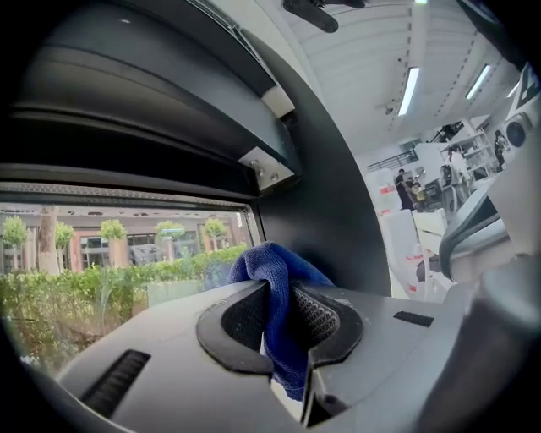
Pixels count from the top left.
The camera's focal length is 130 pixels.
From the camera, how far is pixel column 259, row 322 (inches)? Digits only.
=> 3.1
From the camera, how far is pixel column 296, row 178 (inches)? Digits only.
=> 4.9
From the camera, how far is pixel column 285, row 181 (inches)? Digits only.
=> 5.1
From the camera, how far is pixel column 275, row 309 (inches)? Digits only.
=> 3.2
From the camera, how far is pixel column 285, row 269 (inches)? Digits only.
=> 3.6
